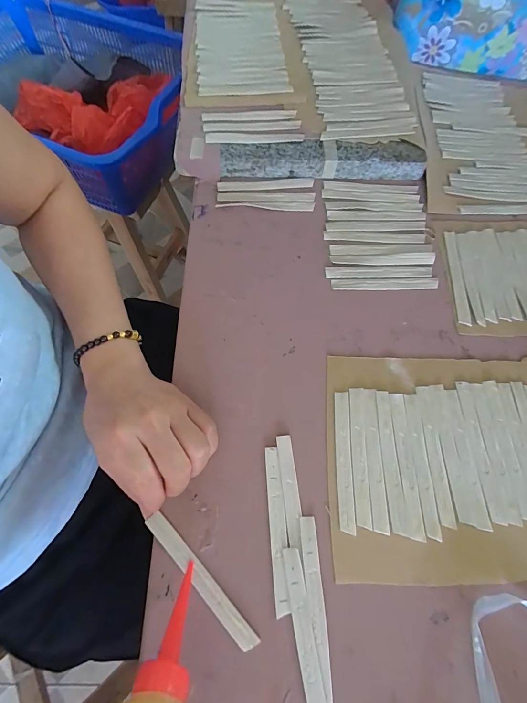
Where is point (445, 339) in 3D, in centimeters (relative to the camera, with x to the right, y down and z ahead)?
(18.3, -1.2, 33.1)

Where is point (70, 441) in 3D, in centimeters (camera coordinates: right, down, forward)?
(-17.5, 8.1, 29.7)

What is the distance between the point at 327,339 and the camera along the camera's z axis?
0.325 metres

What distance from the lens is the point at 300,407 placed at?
0.976 ft

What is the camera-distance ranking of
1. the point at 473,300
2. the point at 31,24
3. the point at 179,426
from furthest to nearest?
the point at 31,24 → the point at 473,300 → the point at 179,426

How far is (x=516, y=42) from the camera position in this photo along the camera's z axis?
0.460 m

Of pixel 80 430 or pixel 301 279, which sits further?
pixel 301 279

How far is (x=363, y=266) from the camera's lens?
0.358 meters

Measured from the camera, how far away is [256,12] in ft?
1.575

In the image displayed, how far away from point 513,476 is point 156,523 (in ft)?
0.982

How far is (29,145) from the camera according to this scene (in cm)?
27.1

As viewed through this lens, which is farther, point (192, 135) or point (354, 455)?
point (192, 135)

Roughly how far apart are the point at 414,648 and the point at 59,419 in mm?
331

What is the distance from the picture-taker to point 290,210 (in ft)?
1.272

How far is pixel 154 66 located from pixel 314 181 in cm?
60.4

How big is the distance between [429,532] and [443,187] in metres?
0.384

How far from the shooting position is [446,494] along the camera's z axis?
0.894 ft

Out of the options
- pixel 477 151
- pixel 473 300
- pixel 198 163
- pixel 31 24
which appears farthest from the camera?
pixel 31 24

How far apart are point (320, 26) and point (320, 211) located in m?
0.318

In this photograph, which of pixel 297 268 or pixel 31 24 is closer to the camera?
pixel 297 268

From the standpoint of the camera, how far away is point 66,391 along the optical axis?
29.6 cm

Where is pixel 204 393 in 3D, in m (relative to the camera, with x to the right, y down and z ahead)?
(-0.054, 0.038, 0.298)

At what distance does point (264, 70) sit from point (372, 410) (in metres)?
0.456
